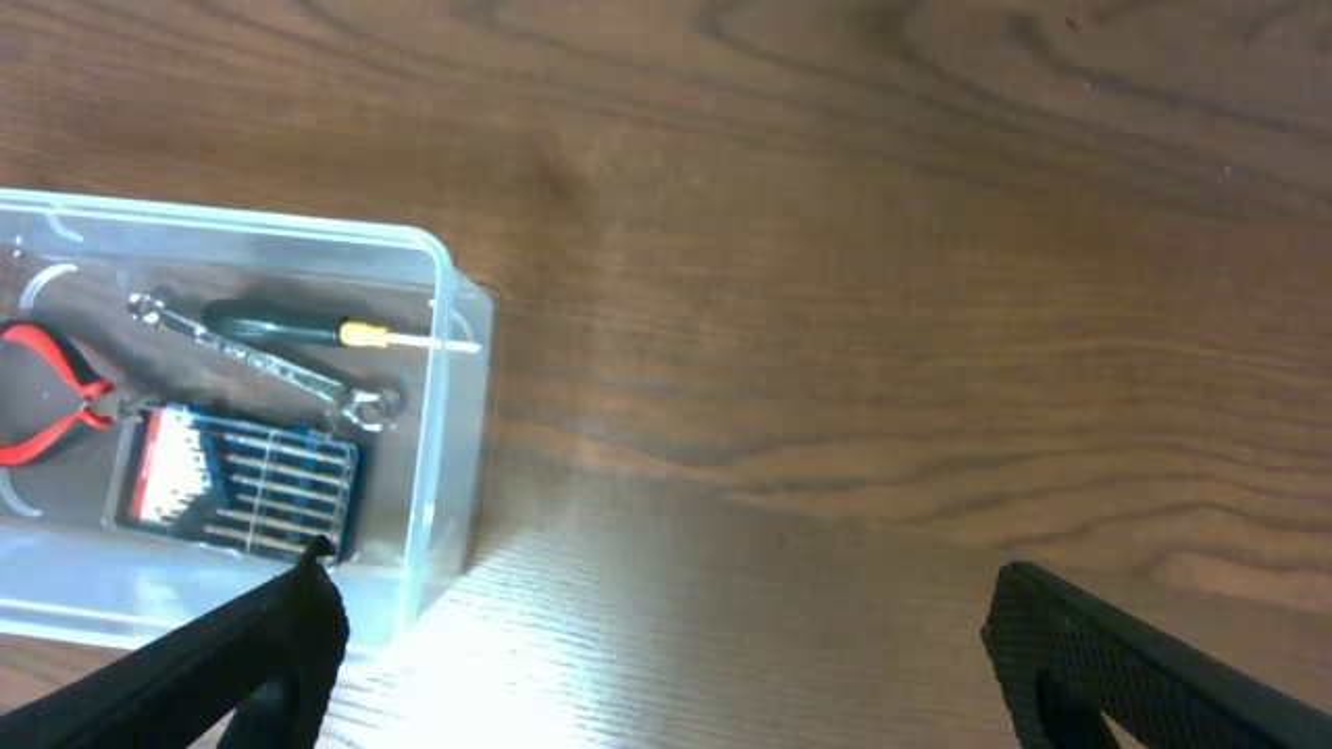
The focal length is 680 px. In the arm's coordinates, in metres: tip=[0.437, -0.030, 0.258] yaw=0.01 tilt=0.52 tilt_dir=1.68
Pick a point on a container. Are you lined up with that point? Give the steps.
Container: at (105, 585)
Spot straight below the gripper: (690, 480)
Gap right in the picture: about -0.315 m
Gap up in the picture: about -0.059 m
Picture right, in the arm's axes = (cos(yaw), sin(yaw)) = (cos(0.01), sin(0.01)) = (1.000, 0.010)
Picture up, in the arm's axes = (-sin(yaw), cos(yaw)) = (-0.010, 1.000)
Move = gap right * picture right + gap up * picture up = -0.315 * (1.000, 0.010) + (-0.059) * (-0.010, 1.000) = (-0.314, -0.062) m
Goal = tip + move = (0.437, -0.030) + (-0.314, -0.062) = (0.123, -0.092) m
Length of the move = sqrt((-0.314)^2 + (-0.062)^2) = 0.320 m
Lined up (within 0.02 m)? 0.320 >= 0.02, so no
